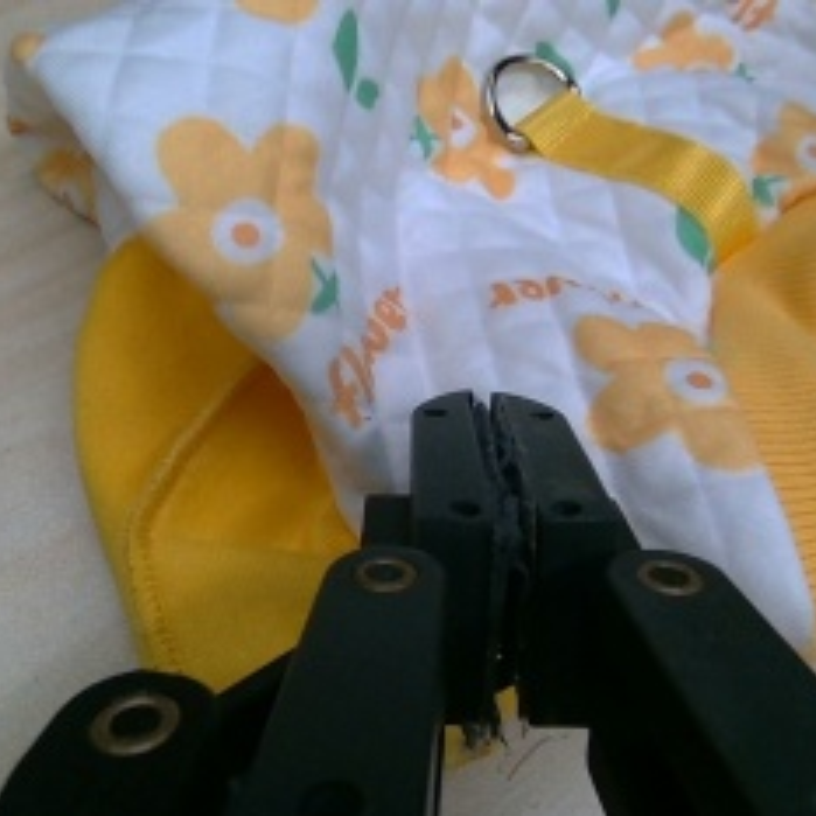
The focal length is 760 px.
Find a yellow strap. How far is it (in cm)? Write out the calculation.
Pixel: (600, 145)
Edge pixels: (546, 105), (754, 228)
Span in the image = √((754 - 546)² + (228 - 105)²) = 242 px
Physical span ≈ 5.0 cm
Distance from the camera = focal length × physical span / span in the image = 760 × 5.0 / 242 = 15.7 cm
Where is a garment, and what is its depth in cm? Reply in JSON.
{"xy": [369, 264], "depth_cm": 11.0}
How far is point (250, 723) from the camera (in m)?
0.064
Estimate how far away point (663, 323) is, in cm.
10.6
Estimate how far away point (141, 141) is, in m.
0.088
